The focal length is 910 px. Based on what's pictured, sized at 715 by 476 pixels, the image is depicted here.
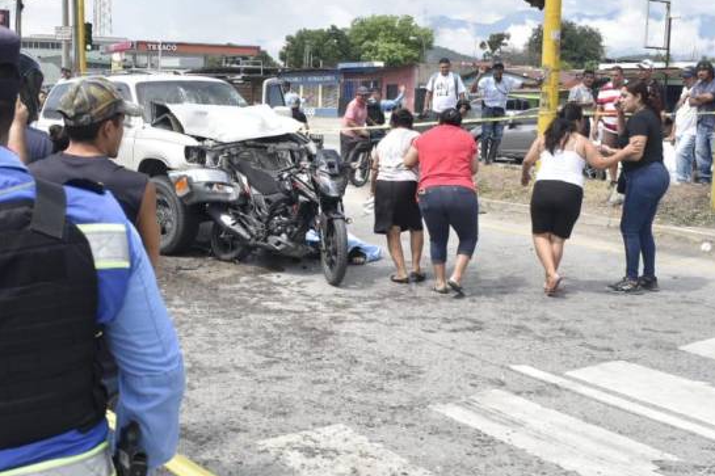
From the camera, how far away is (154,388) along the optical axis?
1870 mm

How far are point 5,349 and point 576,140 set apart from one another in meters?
7.08

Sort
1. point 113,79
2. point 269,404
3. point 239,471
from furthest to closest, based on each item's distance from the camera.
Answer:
1. point 113,79
2. point 269,404
3. point 239,471

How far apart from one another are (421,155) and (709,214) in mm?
5016

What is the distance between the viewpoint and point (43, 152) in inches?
179

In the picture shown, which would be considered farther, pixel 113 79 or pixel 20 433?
pixel 113 79

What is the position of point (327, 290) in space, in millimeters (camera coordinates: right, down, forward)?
(-275, 469, 8155)

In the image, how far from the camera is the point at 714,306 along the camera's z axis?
800 cm

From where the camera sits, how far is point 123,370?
187 cm

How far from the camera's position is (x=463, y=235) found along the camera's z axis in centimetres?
824

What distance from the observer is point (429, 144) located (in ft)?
27.0

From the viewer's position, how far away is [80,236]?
1.64m

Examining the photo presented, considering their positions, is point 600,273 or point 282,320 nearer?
point 282,320

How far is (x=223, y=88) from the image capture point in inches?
446

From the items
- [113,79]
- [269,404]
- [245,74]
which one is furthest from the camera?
[245,74]

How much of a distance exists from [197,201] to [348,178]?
827 centimetres

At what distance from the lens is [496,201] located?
13764mm

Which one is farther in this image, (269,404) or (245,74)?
(245,74)

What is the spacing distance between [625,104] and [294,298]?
356cm

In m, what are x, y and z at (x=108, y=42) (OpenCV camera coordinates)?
(-18.83, -14.79, 66.77)

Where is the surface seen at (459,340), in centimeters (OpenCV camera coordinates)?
(73, 73, 664)

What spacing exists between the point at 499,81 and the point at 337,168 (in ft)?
16.7

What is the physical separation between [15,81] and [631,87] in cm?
749
